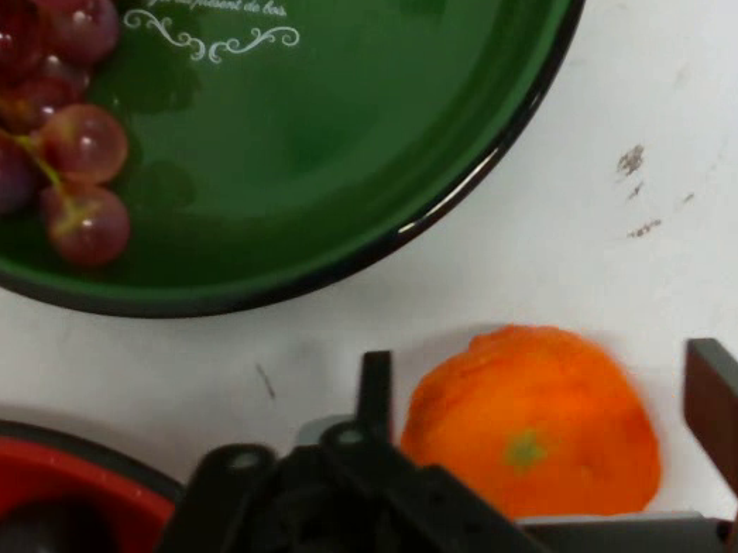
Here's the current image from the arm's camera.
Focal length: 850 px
Depth order question: does the point at [123, 514] come after the point at [628, 543] going away from the camera? Answer yes or no.
Yes

Tell me the distance from the viewpoint to the point at [165, 31].
26.1 cm

Pick the nearer of the point at [146, 14] and the point at [472, 186].
The point at [472, 186]

Depth estimate for the point at [68, 385], please.
25.2 cm

